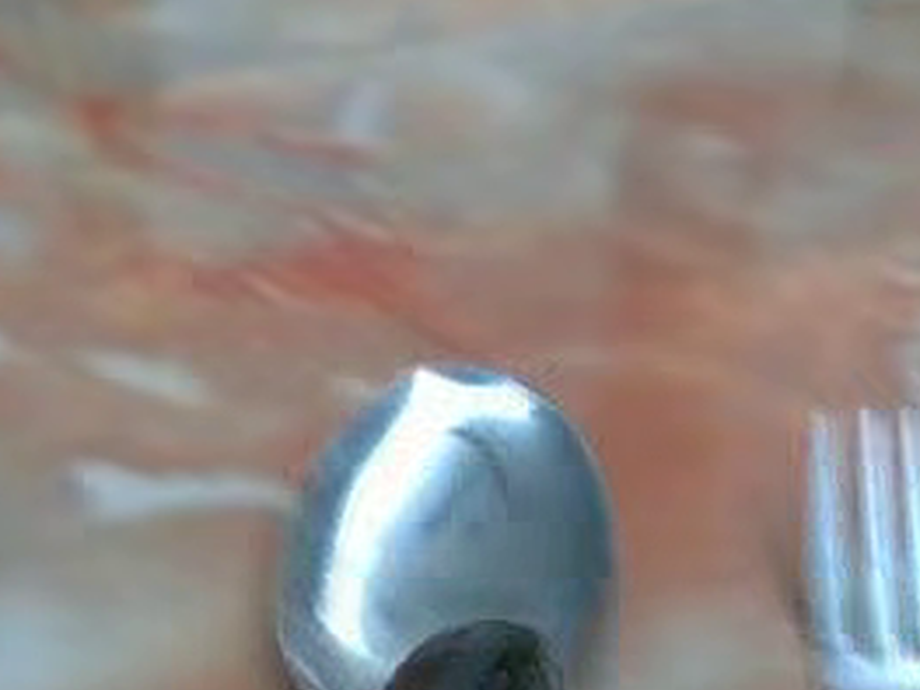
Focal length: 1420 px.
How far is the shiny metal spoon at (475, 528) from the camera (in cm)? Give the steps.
Actual span ~ 4.1 cm
Opposite edges: (283, 584), (602, 491)
Apparent span = sqrt((602 - 283)**2 + (584 - 491)**2) = 332 px
Depth = focal length * actual span / apparent span = 1420 * 4.1 / 332 = 17.5 cm
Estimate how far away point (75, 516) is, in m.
0.193
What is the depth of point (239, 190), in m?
0.270
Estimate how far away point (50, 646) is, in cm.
17.4
